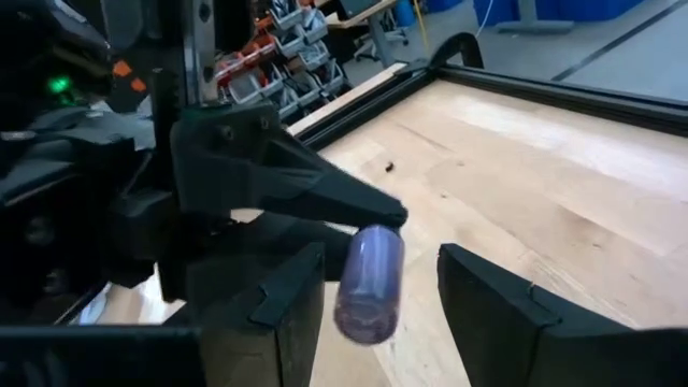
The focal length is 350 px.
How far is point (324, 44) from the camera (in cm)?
199.3
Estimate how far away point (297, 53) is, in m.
1.941
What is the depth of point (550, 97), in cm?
38.7
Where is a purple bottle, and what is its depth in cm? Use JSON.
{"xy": [367, 307], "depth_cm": 8.8}
